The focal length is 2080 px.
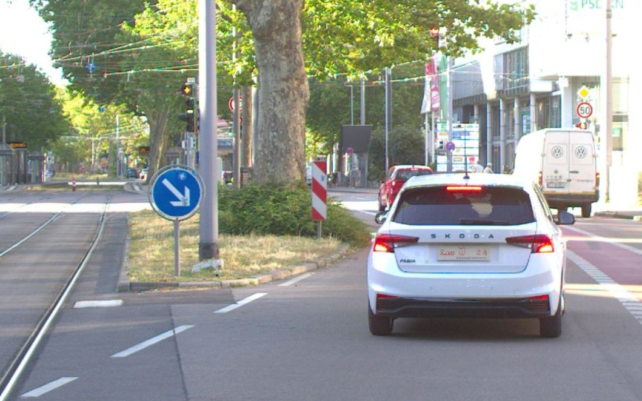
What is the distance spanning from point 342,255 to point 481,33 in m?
18.8

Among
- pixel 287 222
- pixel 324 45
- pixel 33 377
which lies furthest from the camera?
pixel 324 45

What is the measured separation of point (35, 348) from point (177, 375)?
276 centimetres

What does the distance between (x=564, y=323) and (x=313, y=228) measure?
1887cm

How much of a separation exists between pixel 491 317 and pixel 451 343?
51cm

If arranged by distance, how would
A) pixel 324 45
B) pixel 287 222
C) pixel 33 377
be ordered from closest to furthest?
1. pixel 33 377
2. pixel 287 222
3. pixel 324 45

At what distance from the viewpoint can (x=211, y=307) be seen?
857 inches

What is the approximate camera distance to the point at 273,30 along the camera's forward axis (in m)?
37.8

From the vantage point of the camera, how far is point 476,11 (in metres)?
48.2

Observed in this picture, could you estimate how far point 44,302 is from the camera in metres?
23.2

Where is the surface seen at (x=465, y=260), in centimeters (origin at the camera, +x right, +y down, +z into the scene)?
(122, 50, 1750)

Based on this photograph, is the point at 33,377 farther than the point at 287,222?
No

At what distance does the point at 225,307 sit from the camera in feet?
71.5

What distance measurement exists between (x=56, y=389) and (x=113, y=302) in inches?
350

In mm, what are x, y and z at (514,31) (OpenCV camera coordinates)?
(4432, -3840, 47317)

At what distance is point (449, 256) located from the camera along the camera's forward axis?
57.2ft

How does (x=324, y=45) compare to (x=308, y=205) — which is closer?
(x=308, y=205)

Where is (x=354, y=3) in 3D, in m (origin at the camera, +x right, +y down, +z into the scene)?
(0.72, -4.13, 43.77)

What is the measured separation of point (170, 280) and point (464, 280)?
316 inches

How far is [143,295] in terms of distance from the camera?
24.5 m

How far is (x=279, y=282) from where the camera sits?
84.0 feet

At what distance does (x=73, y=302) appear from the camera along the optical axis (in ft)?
76.9
